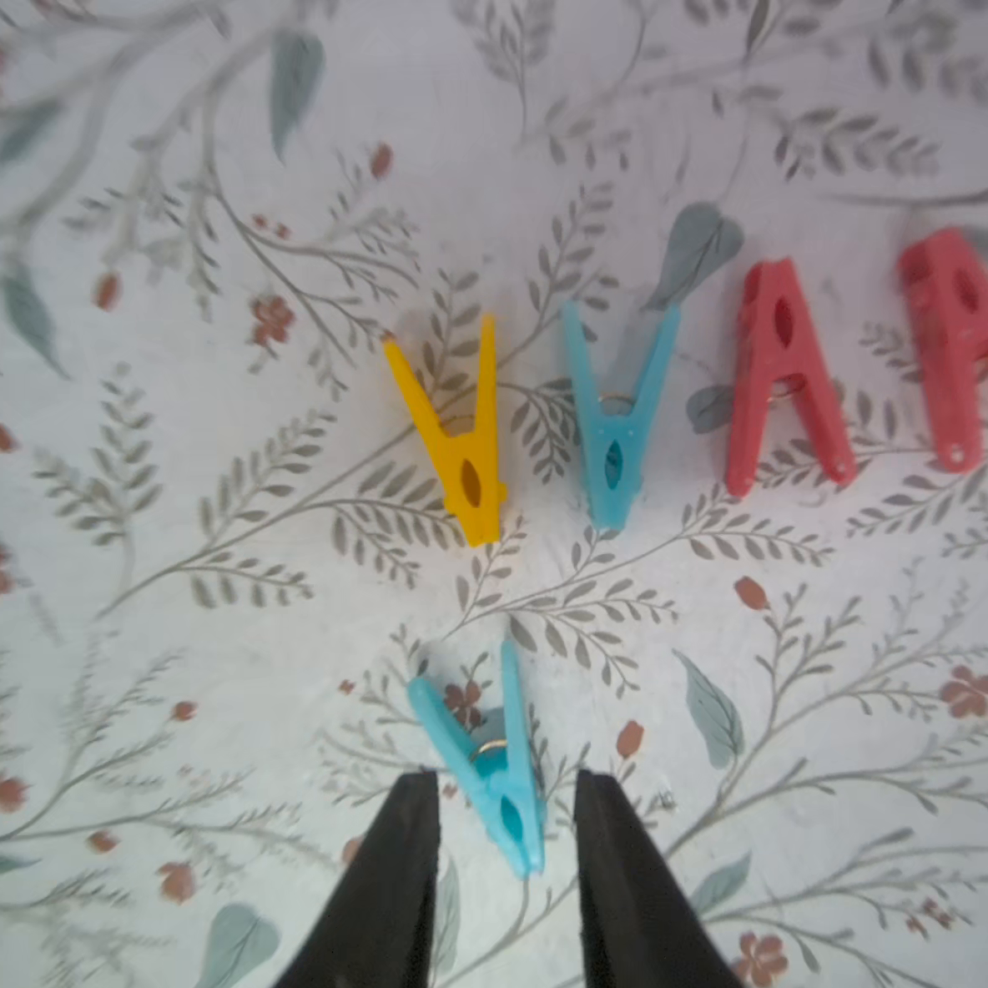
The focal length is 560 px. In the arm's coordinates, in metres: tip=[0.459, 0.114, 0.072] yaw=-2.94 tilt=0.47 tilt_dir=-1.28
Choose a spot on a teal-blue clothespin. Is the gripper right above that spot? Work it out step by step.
Teal-blue clothespin: at (490, 763)
Where the gripper would land: (516, 687)
Offset right in the image: about -0.007 m
Offset up in the image: about -0.020 m
Image right, in the arm's axes = (cos(yaw), sin(yaw)) = (cos(-2.94), sin(-2.94)) = (-0.980, -0.200)
Image up, in the arm's axes = (-sin(yaw), cos(yaw)) = (0.200, -0.980)
Move = offset right * image right + offset up * image up = -0.007 * (-0.980, -0.200) + (-0.020) * (0.200, -0.980) = (0.003, 0.021) m
New position = tip + move = (0.459, 0.114) + (0.003, 0.021) = (0.462, 0.135) m
Distance to move = sqrt(0.003^2 + 0.021^2) = 0.021 m
Lined up (within 0.02 m)? 0.021 >= 0.02, so no
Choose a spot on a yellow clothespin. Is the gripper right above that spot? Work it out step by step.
Yellow clothespin: at (463, 433)
Where the gripper would land: (516, 687)
Offset right in the image: about -0.015 m
Offset up in the image: about 0.065 m
Image right, in the arm's axes = (cos(yaw), sin(yaw)) = (cos(-2.94), sin(-2.94)) = (-0.980, -0.200)
Image up, in the arm's axes = (-sin(yaw), cos(yaw)) = (0.200, -0.980)
Move = offset right * image right + offset up * image up = -0.015 * (-0.980, -0.200) + 0.065 * (0.200, -0.980) = (0.028, -0.061) m
New position = tip + move = (0.459, 0.114) + (0.028, -0.061) = (0.487, 0.053) m
Distance to move = sqrt(0.028^2 + (-0.061)^2) = 0.067 m
Lined up (within 0.02 m)? 0.067 >= 0.02, so no
